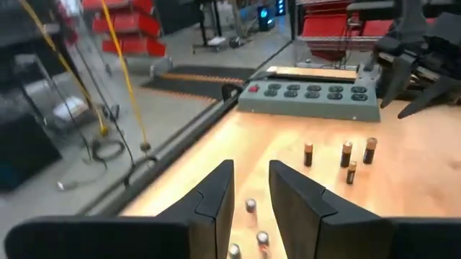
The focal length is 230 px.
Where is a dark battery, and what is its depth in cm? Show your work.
Location: (372, 141)
Edge pixels: (366, 163), (373, 137)
Size in pixels = √((373 − 366)² + (163 − 137)²) = 27 px
Physical size ≈ 4.9 cm
Distance from the camera = focal length × physical size ÷ size in pixels = 230 × 4.9 ÷ 27 = 41.7 cm
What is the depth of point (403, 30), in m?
0.478
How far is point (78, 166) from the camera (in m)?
2.090
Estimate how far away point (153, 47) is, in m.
3.823
